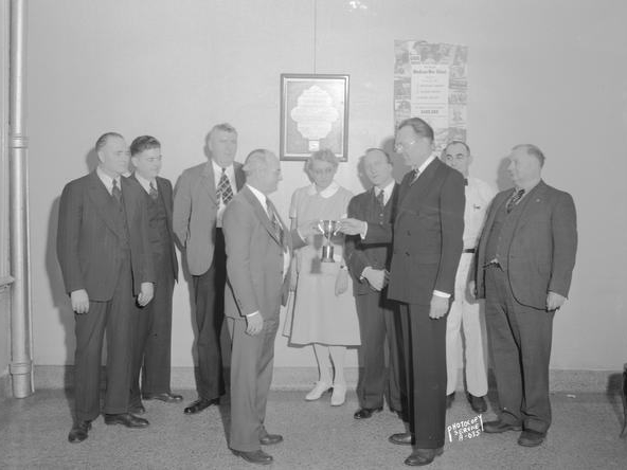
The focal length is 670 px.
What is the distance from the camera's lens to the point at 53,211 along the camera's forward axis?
4.78 meters

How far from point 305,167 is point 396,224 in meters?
1.48

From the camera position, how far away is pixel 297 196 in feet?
15.1

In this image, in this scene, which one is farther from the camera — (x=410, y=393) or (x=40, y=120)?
(x=40, y=120)

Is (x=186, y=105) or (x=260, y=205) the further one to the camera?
(x=186, y=105)

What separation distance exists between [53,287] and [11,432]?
1.22 meters

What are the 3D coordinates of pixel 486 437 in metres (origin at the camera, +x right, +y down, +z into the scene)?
(0.99, 1.16, 3.85)

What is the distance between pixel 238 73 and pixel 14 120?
1546 millimetres

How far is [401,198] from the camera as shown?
346 centimetres

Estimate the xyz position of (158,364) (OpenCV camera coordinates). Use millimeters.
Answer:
(-1037, 867, 4508)

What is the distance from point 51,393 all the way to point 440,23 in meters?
3.74

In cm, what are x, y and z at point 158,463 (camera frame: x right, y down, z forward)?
(-79, 117, 345)

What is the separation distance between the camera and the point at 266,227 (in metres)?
3.27

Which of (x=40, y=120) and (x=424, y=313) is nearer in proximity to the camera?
(x=424, y=313)

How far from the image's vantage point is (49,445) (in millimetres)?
3684

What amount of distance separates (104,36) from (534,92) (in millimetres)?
3064

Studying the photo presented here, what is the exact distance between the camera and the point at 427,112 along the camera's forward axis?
4809mm

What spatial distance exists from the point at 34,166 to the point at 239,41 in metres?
1.70

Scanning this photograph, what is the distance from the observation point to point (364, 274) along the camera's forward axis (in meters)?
4.11

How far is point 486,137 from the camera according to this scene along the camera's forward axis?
15.8ft

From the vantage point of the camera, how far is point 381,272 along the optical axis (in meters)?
4.07
